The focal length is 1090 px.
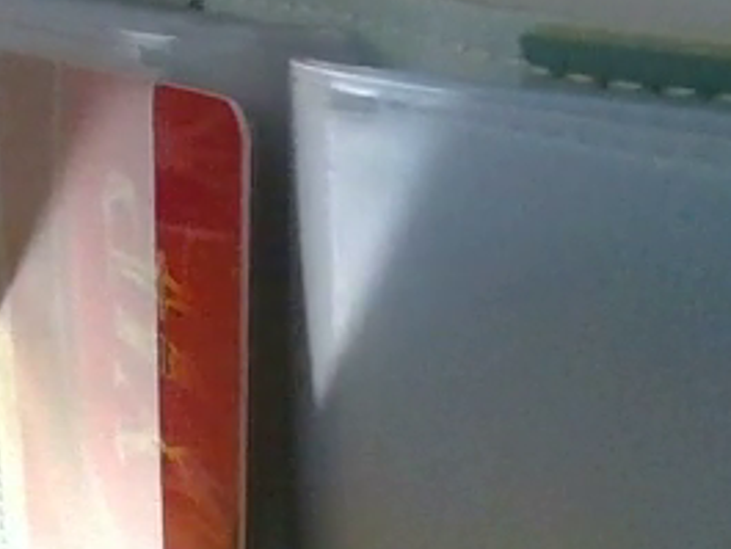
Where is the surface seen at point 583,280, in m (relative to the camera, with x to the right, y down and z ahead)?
(0.014, 0.000, 0.073)

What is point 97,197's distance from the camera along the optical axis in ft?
0.359

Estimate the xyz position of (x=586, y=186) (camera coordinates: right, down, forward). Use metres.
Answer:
(0.014, -0.006, 0.071)

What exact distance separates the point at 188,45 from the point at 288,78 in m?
0.014

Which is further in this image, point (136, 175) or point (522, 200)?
point (136, 175)

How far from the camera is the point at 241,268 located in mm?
86

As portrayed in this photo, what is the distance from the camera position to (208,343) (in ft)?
0.293

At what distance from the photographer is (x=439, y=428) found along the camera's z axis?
8.5cm

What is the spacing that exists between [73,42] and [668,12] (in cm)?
6.7

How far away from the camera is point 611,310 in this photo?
72mm

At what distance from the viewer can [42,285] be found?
0.413 feet

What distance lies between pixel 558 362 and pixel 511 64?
0.020m

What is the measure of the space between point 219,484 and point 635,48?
48 mm

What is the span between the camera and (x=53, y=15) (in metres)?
0.116

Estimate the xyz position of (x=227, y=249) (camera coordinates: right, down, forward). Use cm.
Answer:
(-1.1, -0.2, 8.6)

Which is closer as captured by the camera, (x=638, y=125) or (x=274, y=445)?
(x=638, y=125)

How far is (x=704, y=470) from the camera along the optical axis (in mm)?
69

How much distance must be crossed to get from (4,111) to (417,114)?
0.066 metres

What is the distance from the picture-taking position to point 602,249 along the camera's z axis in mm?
71
